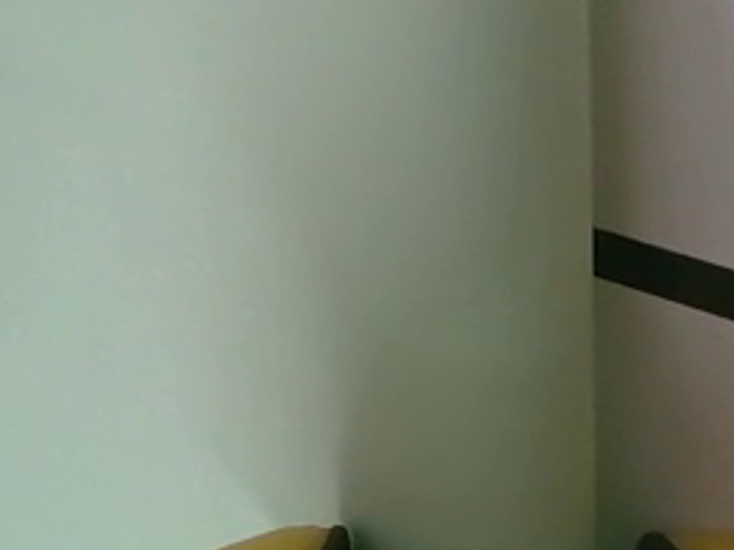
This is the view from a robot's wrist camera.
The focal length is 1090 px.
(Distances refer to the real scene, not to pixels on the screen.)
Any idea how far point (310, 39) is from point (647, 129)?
3.1 cm
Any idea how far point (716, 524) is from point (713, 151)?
3.1 cm
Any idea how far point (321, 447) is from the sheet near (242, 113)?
3.3 cm
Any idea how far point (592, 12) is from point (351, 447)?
4.7 cm
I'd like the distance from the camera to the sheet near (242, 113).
10.1 cm
